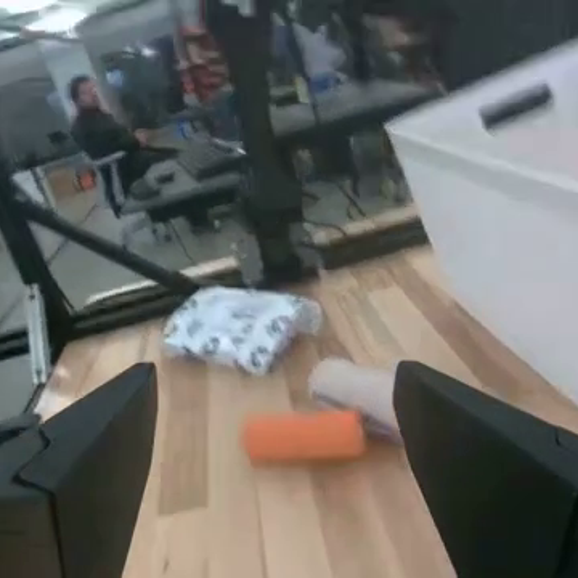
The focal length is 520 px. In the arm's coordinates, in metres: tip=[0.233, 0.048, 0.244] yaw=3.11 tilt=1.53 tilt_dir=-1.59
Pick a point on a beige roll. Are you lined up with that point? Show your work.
Beige roll: pixel (350, 386)
Going straight down, the gripper lands: below the image
Gap right in the image ≈ 0.053 m
Gap up in the image ≈ 0.308 m
Image right, in the arm's axes = (cos(yaw), sin(yaw)) = (cos(3.11), sin(3.11)) = (-1.000, 0.032)
Image up, in the arm's axes = (-sin(yaw), cos(yaw)) = (-0.032, -1.000)
Move = gap right · image right + gap up · image up = 0.053 · (-1.000, 0.032) + 0.308 · (-0.032, -1.000) = (-0.063, -0.306) m
Goal = tip + move = (0.233, 0.048) + (-0.063, -0.306) = (0.170, -0.258) m
Distance to move = √((-0.063)² + (-0.306)²) = 0.312 m
Lined up (within 0.02 m)? 0.312 ≥ 0.02, so no
